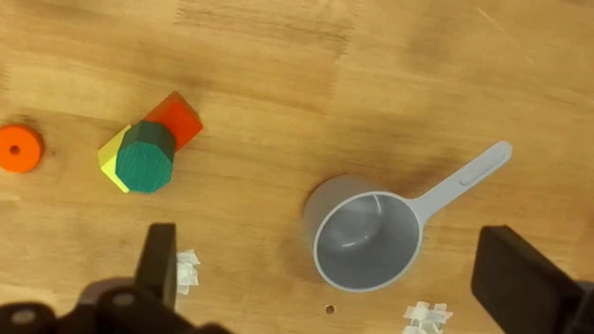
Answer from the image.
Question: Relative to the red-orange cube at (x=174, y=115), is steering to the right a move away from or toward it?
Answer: Away from

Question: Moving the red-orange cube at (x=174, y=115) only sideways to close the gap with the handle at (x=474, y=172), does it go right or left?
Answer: Right

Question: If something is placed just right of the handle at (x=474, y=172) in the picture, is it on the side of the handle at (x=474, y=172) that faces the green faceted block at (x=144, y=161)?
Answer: No

